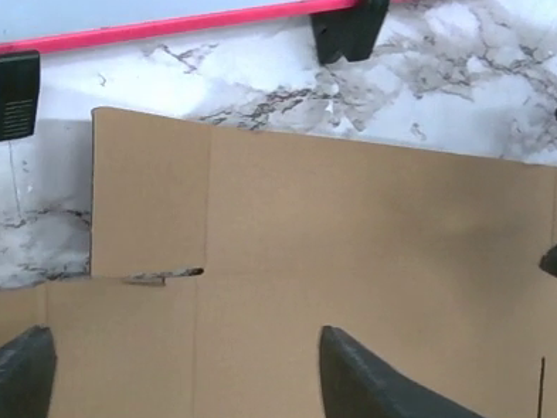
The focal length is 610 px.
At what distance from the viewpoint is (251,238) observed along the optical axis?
0.851 ft

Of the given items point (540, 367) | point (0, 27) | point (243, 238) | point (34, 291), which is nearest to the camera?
point (0, 27)

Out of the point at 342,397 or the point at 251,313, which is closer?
the point at 342,397

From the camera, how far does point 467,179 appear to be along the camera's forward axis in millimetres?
345

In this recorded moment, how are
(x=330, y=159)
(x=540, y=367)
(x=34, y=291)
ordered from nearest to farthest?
(x=34, y=291), (x=330, y=159), (x=540, y=367)

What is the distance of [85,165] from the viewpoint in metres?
0.22

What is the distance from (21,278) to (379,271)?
17.3 cm

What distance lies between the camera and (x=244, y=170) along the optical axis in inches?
10.01

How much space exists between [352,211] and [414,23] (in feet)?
0.35

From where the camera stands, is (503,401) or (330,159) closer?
(330,159)

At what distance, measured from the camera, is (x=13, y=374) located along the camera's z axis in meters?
0.11

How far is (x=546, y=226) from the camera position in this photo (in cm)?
39.6

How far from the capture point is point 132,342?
228 millimetres

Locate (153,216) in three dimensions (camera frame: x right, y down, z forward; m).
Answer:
(-0.046, 0.003, 0.224)

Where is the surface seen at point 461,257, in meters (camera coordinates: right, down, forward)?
(0.098, 0.027, 0.344)

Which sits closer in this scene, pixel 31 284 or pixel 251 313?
pixel 31 284

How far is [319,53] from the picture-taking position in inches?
11.25

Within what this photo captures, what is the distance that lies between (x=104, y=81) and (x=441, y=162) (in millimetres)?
183

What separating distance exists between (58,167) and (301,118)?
11.4 cm

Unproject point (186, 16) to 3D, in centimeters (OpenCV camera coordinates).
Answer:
(-3.2, -6.5, 21.2)

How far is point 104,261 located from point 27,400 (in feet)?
0.31

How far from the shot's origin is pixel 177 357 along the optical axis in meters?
0.24
